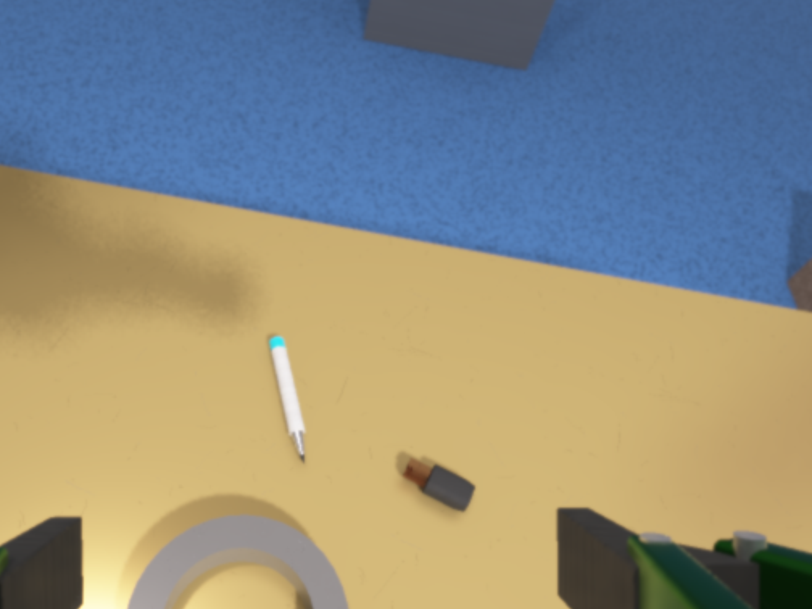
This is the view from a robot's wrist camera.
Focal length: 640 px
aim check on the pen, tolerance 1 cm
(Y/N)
N
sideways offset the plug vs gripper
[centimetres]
Close to 7.1 cm to the right.
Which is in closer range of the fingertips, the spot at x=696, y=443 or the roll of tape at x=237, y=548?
Looks like the roll of tape.
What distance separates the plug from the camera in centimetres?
About 38.5 cm from the camera.
